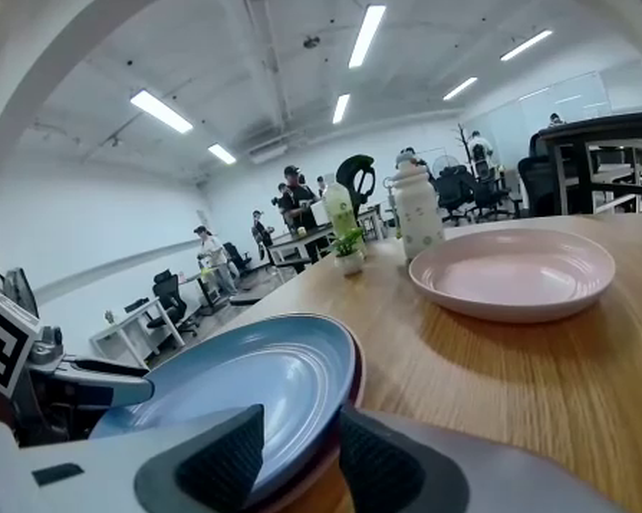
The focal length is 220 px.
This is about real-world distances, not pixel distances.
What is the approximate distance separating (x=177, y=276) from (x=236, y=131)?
3569 mm

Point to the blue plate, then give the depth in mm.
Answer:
(234,381), 166 mm

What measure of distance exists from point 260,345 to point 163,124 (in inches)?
174.35

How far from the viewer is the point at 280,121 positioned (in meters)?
5.051

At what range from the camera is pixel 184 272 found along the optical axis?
3.949 meters

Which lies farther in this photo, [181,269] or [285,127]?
[285,127]

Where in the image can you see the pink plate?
[513, 275]

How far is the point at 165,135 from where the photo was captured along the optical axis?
3.234m

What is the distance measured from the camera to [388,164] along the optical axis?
18.661 ft

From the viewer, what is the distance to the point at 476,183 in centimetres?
336.3

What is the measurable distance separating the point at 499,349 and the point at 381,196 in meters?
6.051

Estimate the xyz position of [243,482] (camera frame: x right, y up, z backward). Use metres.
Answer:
(-0.030, -0.089, -0.054)

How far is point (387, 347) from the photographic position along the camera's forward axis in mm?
197

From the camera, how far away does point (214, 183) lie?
220.65 inches

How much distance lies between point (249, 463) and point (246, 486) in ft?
0.038

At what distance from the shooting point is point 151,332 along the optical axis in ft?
8.466

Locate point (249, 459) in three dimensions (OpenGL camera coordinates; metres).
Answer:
(-0.028, -0.081, -0.061)

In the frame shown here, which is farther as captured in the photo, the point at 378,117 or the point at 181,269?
the point at 378,117

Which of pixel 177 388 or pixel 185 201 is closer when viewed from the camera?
pixel 177 388
